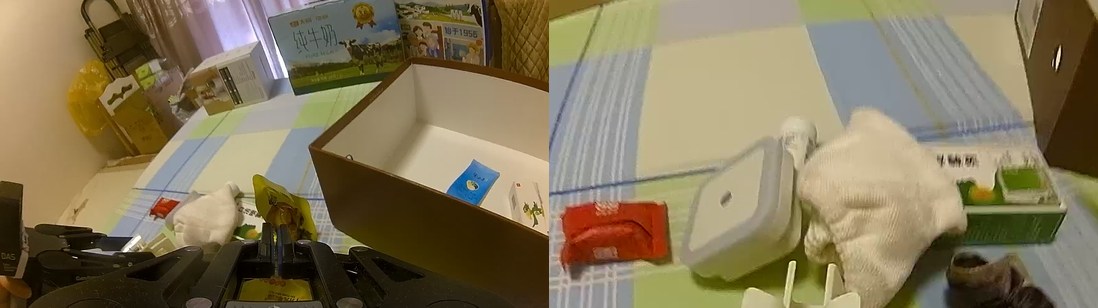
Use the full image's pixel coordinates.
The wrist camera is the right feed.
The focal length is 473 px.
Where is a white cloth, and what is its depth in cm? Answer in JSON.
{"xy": [874, 199], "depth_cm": 20.1}
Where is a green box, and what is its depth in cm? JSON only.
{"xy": [1006, 204], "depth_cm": 24.4}
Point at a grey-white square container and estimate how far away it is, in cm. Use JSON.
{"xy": [742, 210], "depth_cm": 22.2}
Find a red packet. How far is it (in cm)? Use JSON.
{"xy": [613, 233], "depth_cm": 24.7}
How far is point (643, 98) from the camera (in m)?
0.356
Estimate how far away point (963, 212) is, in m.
0.224
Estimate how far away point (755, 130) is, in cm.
32.9
